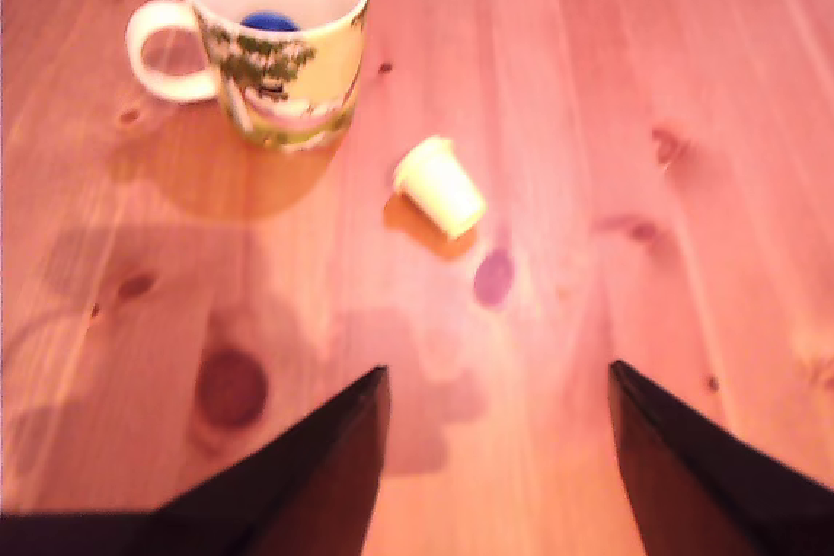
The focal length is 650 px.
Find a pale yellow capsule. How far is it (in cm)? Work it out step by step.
Pixel: (440, 188)
Edges: (409, 152), (478, 221)
Span in the image = sqrt((478 - 409)^2 + (221 - 152)^2) = 98 px
Actual span ≈ 4.8 cm
Depth = focal length * actual span / span in the image = 650 * 4.8 / 98 = 31.8 cm
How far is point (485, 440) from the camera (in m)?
0.28
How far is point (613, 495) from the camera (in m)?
0.28
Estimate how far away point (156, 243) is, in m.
0.30
